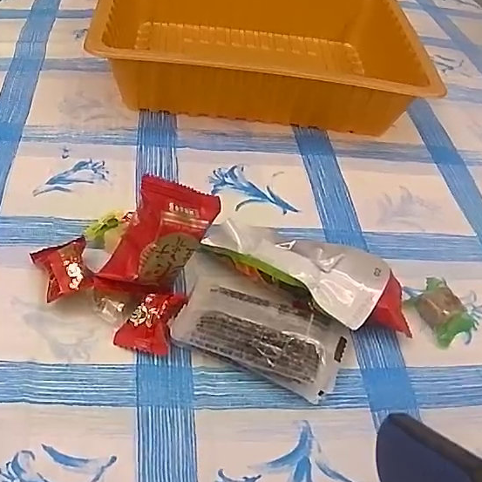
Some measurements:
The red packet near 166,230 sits 31.9cm from the camera.
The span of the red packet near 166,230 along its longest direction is 5.4cm.
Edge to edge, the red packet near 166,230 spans 3.5cm.
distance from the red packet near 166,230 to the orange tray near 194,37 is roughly 33.9cm
